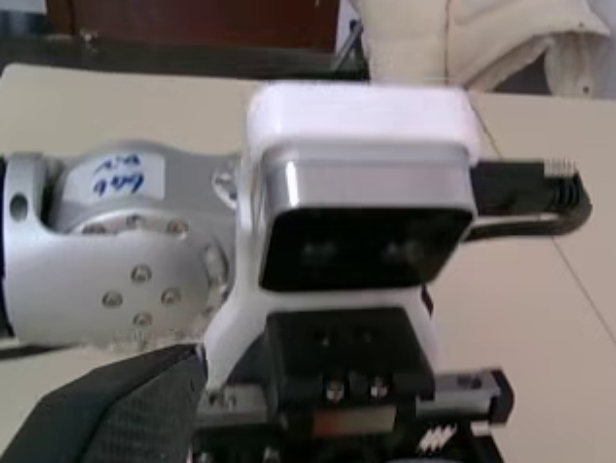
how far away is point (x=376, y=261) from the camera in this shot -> 16.4 cm
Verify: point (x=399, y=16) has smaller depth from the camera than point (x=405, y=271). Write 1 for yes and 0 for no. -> 0
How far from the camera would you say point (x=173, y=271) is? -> 23.1 cm
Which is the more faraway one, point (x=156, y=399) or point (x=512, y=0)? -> Point (x=512, y=0)
